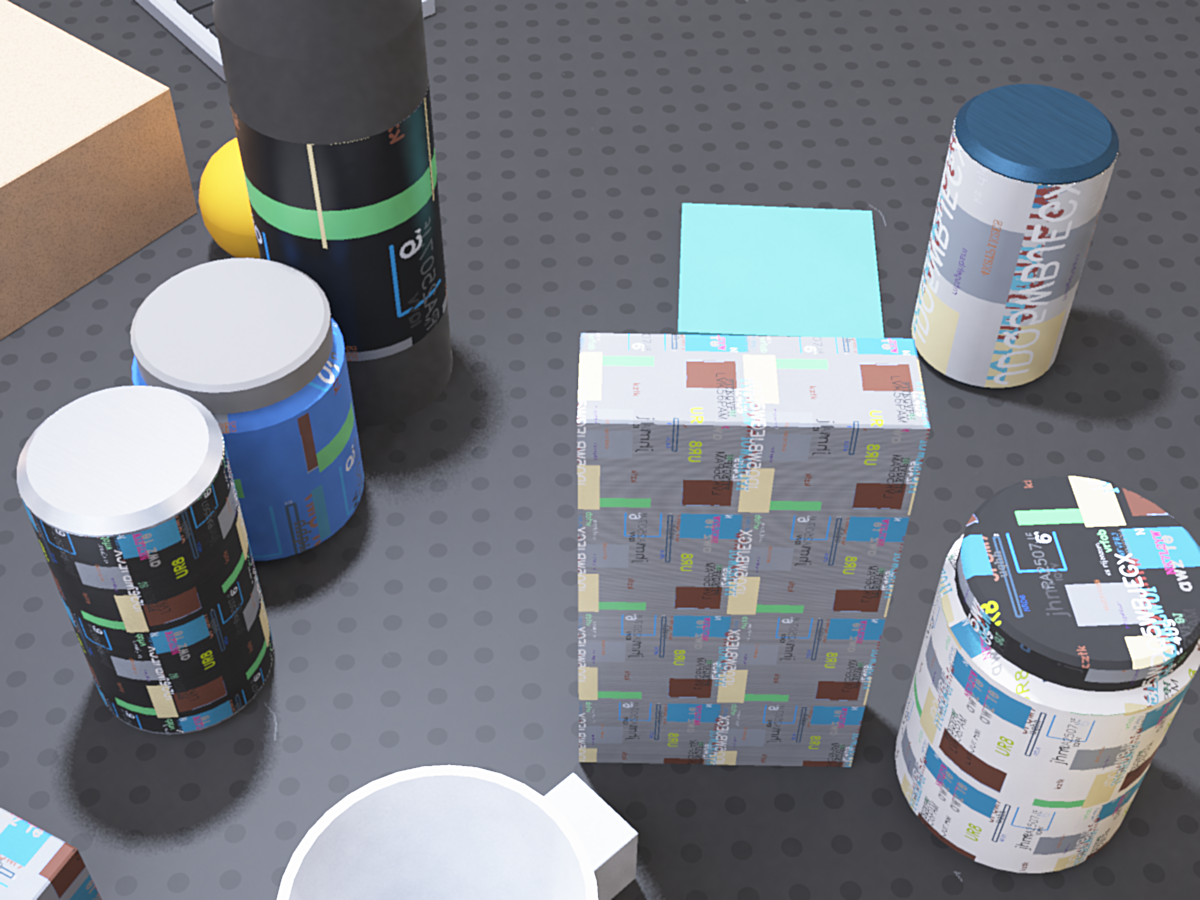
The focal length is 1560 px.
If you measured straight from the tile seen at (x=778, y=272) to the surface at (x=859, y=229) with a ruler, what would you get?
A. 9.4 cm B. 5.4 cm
B. 5.4 cm

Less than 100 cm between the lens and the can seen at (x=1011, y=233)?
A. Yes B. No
A. Yes

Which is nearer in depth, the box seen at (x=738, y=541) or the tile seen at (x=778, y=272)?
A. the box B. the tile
A. the box

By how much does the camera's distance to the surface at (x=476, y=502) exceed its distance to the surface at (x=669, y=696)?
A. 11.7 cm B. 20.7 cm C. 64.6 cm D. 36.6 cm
A. 11.7 cm

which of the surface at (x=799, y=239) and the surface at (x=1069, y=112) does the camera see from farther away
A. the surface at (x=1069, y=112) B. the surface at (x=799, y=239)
B. the surface at (x=799, y=239)

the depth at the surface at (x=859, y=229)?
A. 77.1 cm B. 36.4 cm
A. 77.1 cm

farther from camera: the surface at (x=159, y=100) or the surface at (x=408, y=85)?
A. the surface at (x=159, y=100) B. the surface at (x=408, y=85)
A. the surface at (x=159, y=100)

